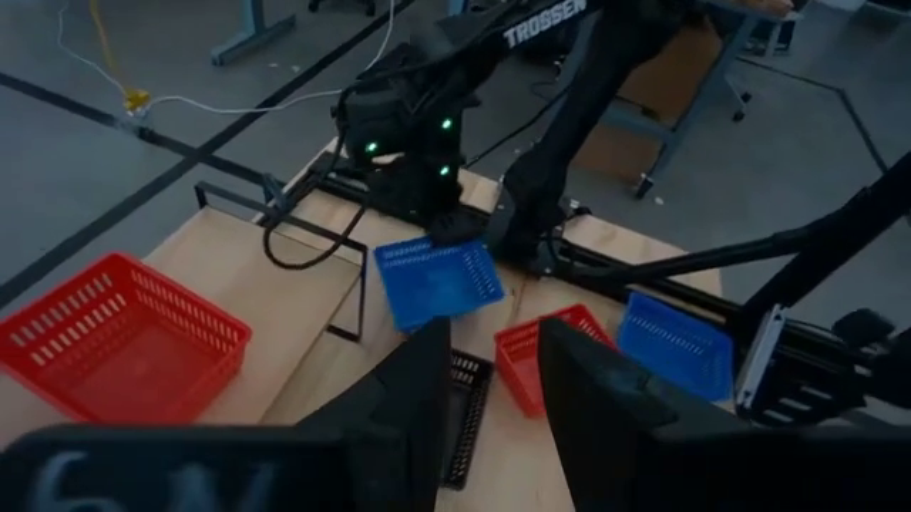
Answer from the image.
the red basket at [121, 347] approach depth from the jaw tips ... 24.5 centimeters
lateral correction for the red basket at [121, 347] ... left
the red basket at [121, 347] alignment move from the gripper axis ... 30.0 centimeters left, 14.9 centimeters down
